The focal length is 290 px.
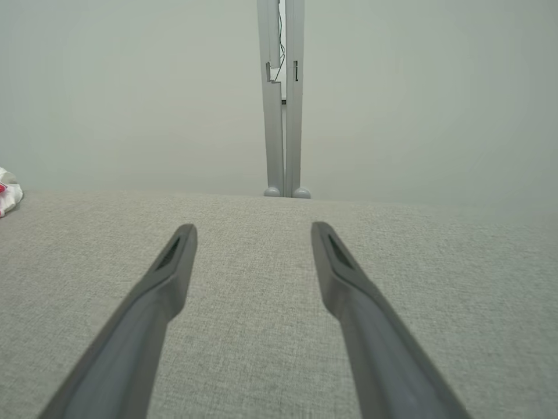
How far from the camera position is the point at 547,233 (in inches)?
11.27

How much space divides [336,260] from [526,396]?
15.1cm

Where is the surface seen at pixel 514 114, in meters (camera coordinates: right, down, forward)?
(0.396, -0.160, 0.522)

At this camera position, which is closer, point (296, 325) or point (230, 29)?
point (296, 325)

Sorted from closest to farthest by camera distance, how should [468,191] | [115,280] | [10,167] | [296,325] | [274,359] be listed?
[274,359] < [296,325] < [115,280] < [468,191] < [10,167]

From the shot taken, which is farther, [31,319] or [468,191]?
[468,191]

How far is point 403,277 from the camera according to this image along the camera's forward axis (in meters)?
0.228

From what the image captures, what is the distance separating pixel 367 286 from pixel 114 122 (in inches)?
29.76

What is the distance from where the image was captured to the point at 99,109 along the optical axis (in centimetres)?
64.5

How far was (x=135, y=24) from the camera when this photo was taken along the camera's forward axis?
21.17 inches

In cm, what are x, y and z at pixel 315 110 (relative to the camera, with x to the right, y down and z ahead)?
(7.1, -19.3, 57.3)

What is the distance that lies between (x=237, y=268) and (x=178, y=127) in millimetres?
506

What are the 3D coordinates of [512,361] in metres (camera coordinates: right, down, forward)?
(0.131, 0.085, 0.172)

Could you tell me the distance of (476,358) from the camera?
6.82 inches

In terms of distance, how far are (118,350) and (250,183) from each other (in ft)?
2.060

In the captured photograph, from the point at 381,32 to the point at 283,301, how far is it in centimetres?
48.8

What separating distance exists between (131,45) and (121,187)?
36.7 cm

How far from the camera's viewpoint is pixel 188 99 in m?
0.600

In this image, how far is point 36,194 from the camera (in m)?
0.392

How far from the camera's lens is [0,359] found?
16.1 centimetres

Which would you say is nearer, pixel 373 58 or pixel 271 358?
pixel 271 358

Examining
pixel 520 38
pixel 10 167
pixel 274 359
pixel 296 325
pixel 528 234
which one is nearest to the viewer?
pixel 274 359

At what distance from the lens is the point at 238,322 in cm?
18.9
